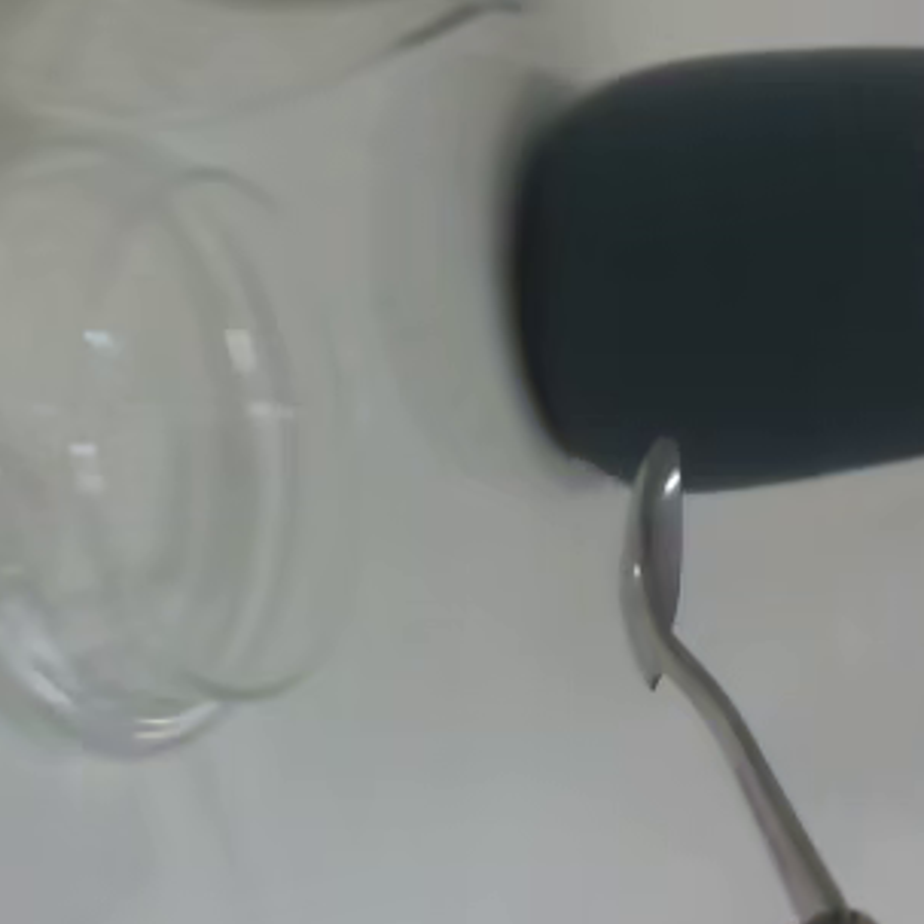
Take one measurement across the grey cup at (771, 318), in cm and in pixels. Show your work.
Real size ≈ 8.7 cm
Edges: (748, 55), (786, 478)
Size in pixels = √((786 - 748)² + (478 - 55)²) = 425 px
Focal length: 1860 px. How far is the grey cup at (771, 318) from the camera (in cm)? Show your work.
Distance from the camera = focal length · real size / size in pixels = 1860 · 8.7 / 425 = 38.1 cm
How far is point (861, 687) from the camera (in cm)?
67.3
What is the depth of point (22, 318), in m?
0.262
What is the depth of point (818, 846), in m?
0.622
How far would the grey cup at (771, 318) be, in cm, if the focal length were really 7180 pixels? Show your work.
Distance from the camera = focal length · real size / size in pixels = 7180 · 8.7 / 425 = 147.0 cm
